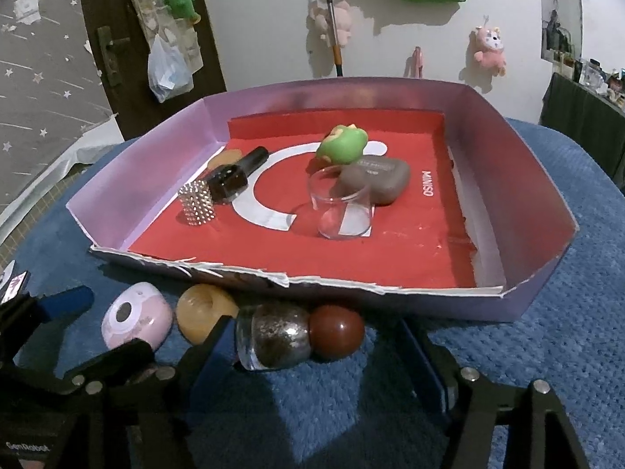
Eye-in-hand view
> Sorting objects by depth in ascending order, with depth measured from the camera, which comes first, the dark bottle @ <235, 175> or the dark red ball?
the dark red ball
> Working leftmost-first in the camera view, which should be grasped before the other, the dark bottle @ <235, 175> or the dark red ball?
the dark bottle
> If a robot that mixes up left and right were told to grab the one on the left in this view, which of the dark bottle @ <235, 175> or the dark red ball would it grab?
the dark red ball
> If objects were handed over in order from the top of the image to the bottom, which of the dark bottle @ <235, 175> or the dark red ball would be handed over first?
the dark bottle
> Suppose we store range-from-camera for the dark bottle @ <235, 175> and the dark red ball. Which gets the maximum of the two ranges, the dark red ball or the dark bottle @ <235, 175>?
the dark bottle
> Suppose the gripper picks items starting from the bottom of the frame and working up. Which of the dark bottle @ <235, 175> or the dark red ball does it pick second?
the dark bottle
